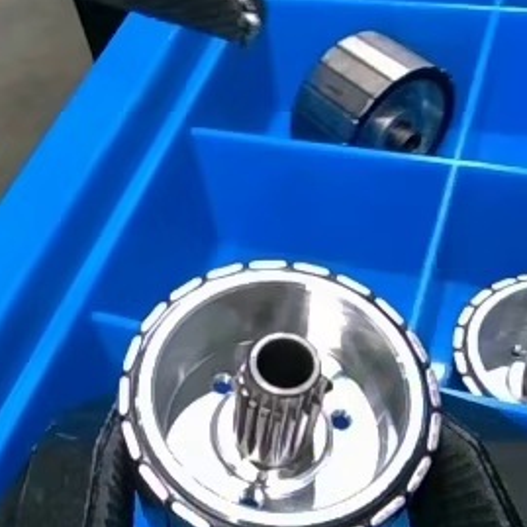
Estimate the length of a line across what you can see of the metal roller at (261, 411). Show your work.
Real size ≈ 3.6 cm
Endpoints: (153, 310), (383, 524)
Size in the image = √((383 − 153)² + (524 − 310)²) = 314 px
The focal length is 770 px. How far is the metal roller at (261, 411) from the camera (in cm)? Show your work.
Depth = focal length × real size ÷ size in the image = 770 × 3.6 ÷ 314 = 8.8 cm
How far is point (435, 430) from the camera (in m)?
0.08
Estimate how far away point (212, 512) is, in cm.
8.0
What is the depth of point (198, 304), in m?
0.10
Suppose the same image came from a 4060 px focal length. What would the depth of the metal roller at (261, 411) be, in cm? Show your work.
Depth = focal length × real size ÷ size in the image = 4060 × 3.6 ÷ 314 = 46.5 cm
